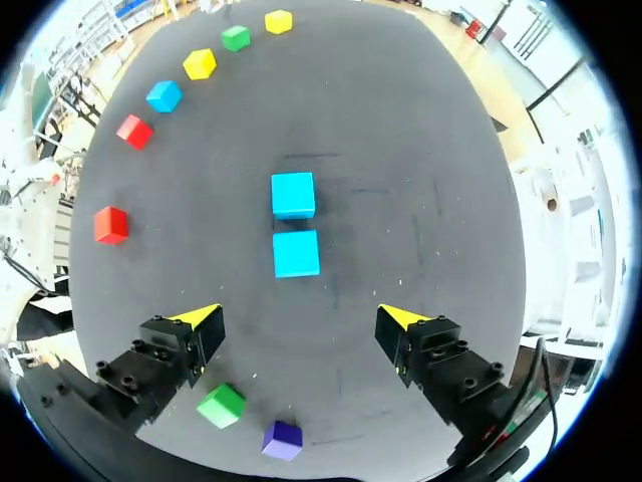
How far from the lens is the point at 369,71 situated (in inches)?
8.16

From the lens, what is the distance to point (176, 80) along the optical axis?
0.201 meters

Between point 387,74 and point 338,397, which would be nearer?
point 338,397

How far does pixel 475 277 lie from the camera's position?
17.4 cm

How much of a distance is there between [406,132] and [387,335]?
205mm

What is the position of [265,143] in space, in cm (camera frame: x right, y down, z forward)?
(-4.0, -8.7, 18.7)

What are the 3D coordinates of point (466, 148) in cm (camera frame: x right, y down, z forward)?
(20.3, -10.9, 19.7)

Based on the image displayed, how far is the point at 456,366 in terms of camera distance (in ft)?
0.153

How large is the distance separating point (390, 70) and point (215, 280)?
33.0 cm

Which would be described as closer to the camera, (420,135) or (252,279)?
(252,279)

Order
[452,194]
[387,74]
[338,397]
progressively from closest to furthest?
[338,397]
[452,194]
[387,74]

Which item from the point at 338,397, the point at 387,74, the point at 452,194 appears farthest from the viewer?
the point at 387,74

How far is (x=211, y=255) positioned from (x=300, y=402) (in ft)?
0.526

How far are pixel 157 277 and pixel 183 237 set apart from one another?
5.0 centimetres

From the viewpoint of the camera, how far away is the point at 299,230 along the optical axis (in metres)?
0.177

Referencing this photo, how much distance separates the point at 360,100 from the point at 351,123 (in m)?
0.038

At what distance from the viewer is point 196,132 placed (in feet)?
0.617

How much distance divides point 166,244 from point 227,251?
0.067m

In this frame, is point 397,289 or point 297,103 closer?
point 397,289

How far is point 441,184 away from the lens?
0.187 meters

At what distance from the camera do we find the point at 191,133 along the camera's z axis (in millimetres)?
188

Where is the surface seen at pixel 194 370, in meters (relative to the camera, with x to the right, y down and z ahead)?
(-0.045, 0.054, 0.063)

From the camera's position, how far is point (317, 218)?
0.585 feet
